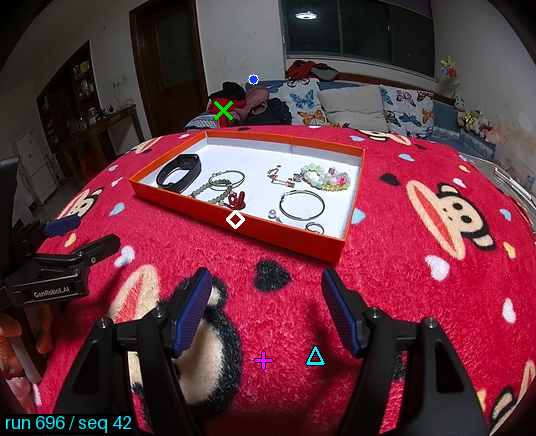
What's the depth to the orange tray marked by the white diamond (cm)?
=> 18.3
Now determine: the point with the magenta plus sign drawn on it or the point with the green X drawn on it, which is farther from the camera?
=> point with the green X drawn on it
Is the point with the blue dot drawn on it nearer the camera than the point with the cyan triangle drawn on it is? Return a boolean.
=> false
